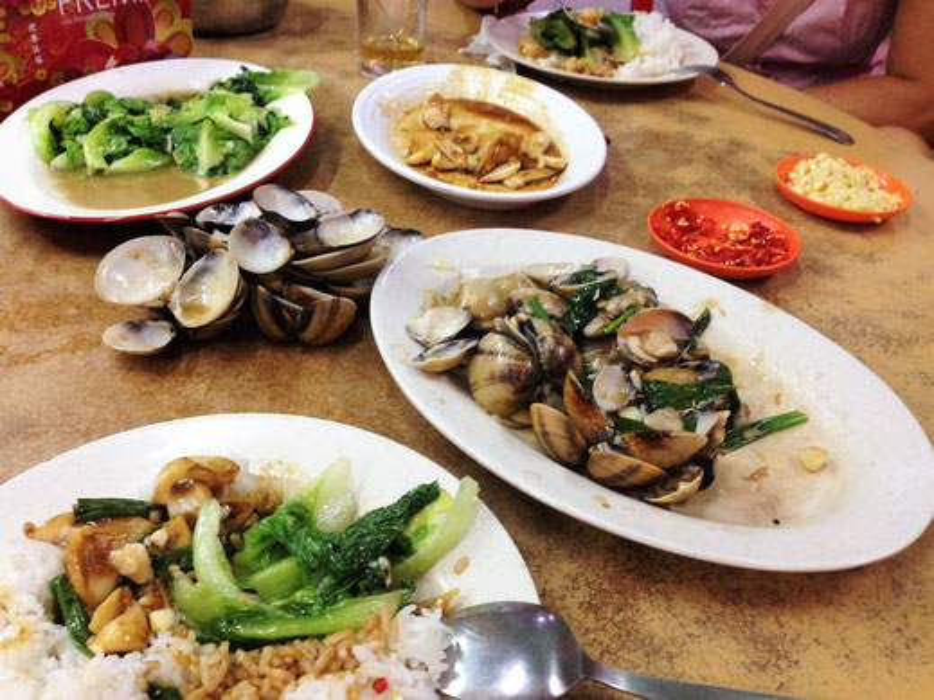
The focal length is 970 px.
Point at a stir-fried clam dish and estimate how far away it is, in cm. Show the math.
Position in the image: (594, 373)
Opposite edges: (429, 308), (749, 441)
Apparent size = sqrt((749 - 429)^2 + (441 - 308)^2) = 347 px
Real size ≈ 18.3 cm
Distance from the camera = focal length * real size / apparent size = 970 * 18.3 / 347 = 51.2 cm
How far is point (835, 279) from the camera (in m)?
0.665
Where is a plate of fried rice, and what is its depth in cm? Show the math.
Position in the image: (607, 71)
Opposite edges: (490, 42), (717, 60)
Apparent size = sqrt((717 - 490)^2 + (60 - 42)^2) = 228 px
Real size ≈ 20.1 cm
Distance from the camera = focal length * real size / apparent size = 970 * 20.1 / 228 = 85.5 cm
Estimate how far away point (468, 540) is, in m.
0.448
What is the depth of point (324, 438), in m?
0.477
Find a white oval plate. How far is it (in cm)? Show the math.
Position in the image: (490, 90)
Opposite edges: (353, 103), (605, 150)
Apparent size = sqrt((605 - 353)^2 + (150 - 103)^2) = 256 px
Real size ≈ 19.9 cm
Distance from the camera = focal length * real size / apparent size = 970 * 19.9 / 256 = 75.4 cm
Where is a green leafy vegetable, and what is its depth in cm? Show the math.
Position in the image: (166, 126)
Opposite edges: (33, 144), (317, 83)
Apparent size = sqrt((317 - 33)^2 + (144 - 83)^2) = 290 px
Real size ≈ 20.1 cm
Distance from the camera = focal length * real size / apparent size = 970 * 20.1 / 290 = 67.2 cm
